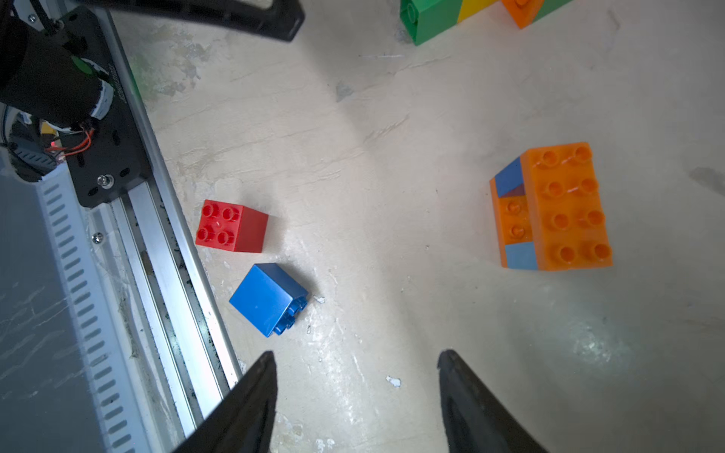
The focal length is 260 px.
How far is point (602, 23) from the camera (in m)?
0.20
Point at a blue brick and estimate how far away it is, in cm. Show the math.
Position in the image: (269, 298)
Opposite edges: (245, 277), (295, 321)
Apparent size = √((295 − 245)² + (321 − 277)²) = 67 px
Real size ≈ 4.9 cm
Distance from the camera = focal length × real size ÷ apparent size = 260 × 4.9 ÷ 67 = 19.0 cm
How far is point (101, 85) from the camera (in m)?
0.24
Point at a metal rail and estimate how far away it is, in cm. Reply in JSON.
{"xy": [156, 235], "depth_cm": 23.3}
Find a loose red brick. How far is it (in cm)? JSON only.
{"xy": [232, 225], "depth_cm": 18.5}
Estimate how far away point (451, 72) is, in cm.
21.4
